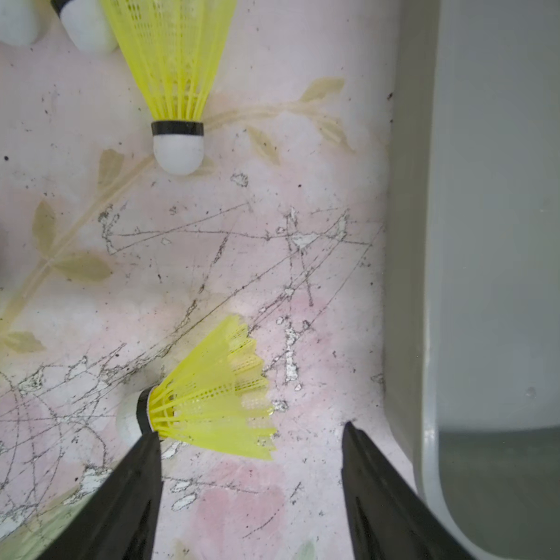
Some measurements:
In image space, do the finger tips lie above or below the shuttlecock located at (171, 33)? below
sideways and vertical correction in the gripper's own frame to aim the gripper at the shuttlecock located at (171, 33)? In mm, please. 36mm to the left, 113mm up
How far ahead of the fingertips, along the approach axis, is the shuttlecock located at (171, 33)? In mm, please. 104mm
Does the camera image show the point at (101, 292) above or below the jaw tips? above
